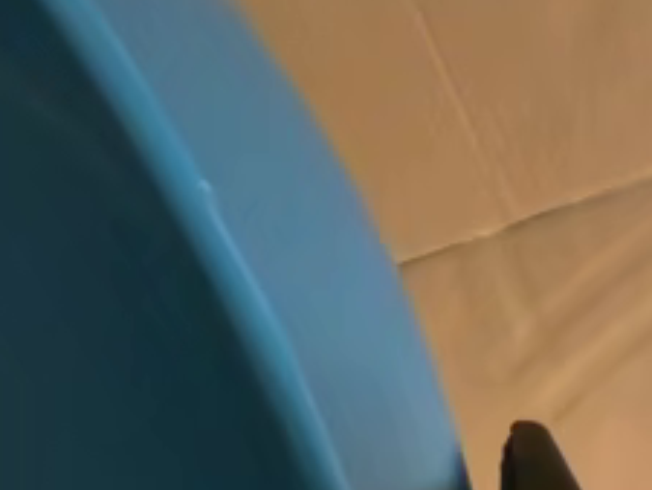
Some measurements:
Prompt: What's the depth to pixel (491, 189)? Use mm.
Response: ~489 mm

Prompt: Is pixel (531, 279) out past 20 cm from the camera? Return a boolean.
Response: true

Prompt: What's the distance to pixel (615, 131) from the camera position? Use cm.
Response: ~44.7 cm

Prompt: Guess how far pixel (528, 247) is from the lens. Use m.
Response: ~0.490 m

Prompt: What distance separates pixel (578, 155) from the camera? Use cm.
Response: ~46.1 cm

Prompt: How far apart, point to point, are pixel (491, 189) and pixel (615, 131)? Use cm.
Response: ~7.4 cm

